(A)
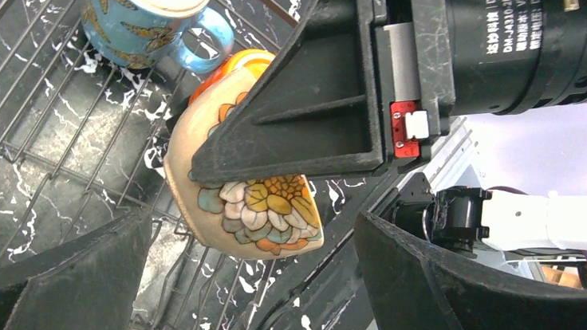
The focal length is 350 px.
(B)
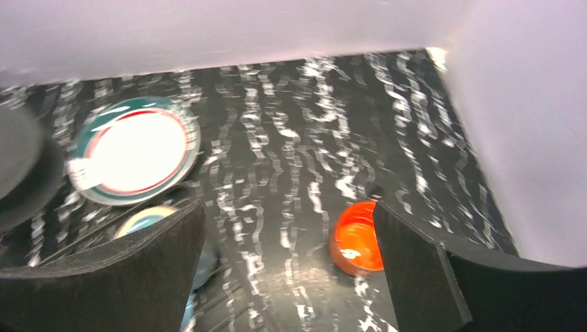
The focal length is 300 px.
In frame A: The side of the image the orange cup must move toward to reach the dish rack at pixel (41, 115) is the left.
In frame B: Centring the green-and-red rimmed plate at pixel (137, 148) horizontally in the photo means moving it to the right.
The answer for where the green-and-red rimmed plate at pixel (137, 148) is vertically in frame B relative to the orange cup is up.
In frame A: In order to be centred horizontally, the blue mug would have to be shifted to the right.
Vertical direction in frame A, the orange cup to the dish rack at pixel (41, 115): down.
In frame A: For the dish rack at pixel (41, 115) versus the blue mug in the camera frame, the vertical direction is down.
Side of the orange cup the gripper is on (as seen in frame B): left
